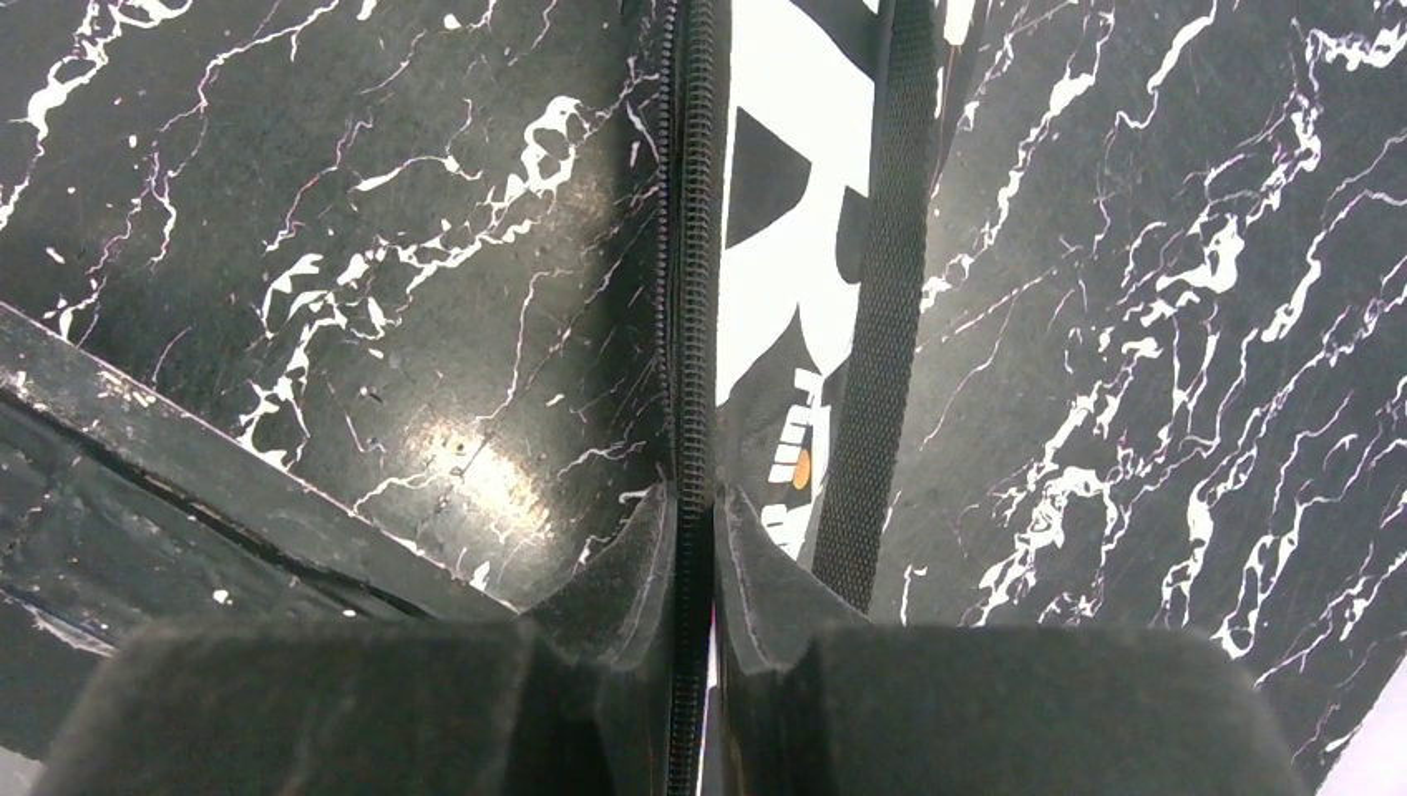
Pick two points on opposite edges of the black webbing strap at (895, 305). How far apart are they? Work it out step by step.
True size ≈ 1.7 cm
Opposite edges: (858, 300), (918, 308)
Size in the image = √((918 - 858)² + (308 - 300)²) = 61 px
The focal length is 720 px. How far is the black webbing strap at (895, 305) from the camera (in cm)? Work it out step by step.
Depth = focal length · true size / size in the image = 720 · 1.7 / 61 = 20.1 cm
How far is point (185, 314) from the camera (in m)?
0.290
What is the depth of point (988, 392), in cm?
35.9
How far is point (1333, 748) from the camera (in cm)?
42.5
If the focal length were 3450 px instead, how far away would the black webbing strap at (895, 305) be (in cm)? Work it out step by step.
Depth = focal length · true size / size in the image = 3450 · 1.7 / 61 = 96.1 cm
